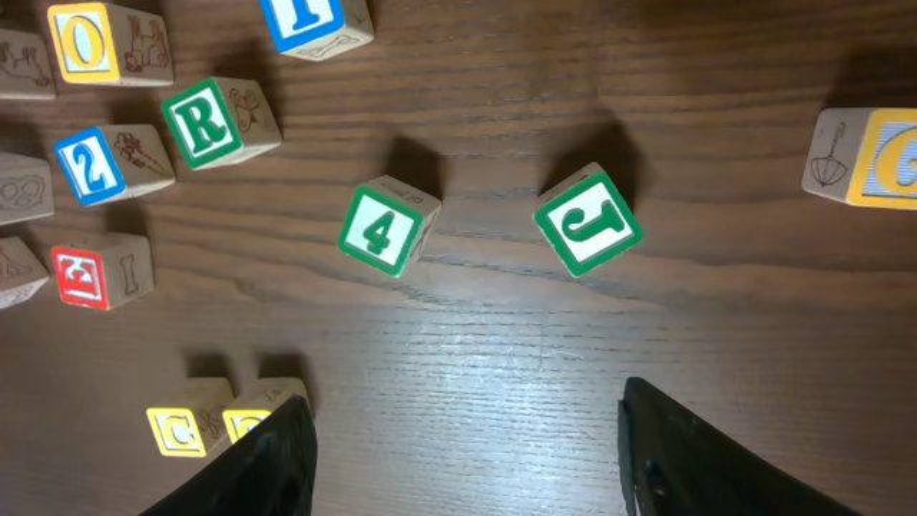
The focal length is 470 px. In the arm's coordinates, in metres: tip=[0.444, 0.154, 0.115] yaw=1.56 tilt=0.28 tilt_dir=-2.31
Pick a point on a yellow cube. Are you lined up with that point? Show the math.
Yellow cube: at (272, 392)
Going straight down, the gripper lands at: (512, 270)
Gap right in the picture ≈ -0.121 m
Gap up in the picture ≈ -0.070 m
Picture right, in the arm's axes = (cos(yaw), sin(yaw)) = (cos(1.56), sin(1.56)) = (0.011, 1.000)
Picture up, in the arm's axes = (-sin(yaw), cos(yaw)) = (-1.000, 0.011)
Move = gap right × picture right + gap up × picture up = -0.121 × (0.011, 1.000) + (-0.070) × (-1.000, 0.011) = (0.069, -0.122) m
Target = tip + move = (0.444, 0.154) + (0.069, -0.122) = (0.513, 0.032) m
Distance to move = √(0.069² + (-0.122)²) = 0.140 m
Lined up (within 0.02 m)? 0.140 ≥ 0.02, so no
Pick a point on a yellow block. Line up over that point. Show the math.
Yellow block: at (78, 20)
Going straight down, the gripper lands at: (512, 270)
Gap right in the picture ≈ -0.176 m
Gap up in the picture ≈ 0.104 m
Picture right, in the arm's axes = (cos(yaw), sin(yaw)) = (cos(1.56), sin(1.56)) = (0.011, 1.000)
Picture up, in the arm's axes = (-sin(yaw), cos(yaw)) = (-1.000, 0.011)
Move = gap right × picture right + gap up × picture up = -0.176 × (0.011, 1.000) + 0.104 × (-1.000, 0.011) = (-0.106, -0.175) m
Target = tip + move = (0.444, 0.154) + (-0.106, -0.175) = (0.338, -0.021) m
Distance to move = √((-0.106)² + (-0.175)²) = 0.205 m
Lined up to begin with (within 0.02 m)? 0.205 ≥ 0.02, so no
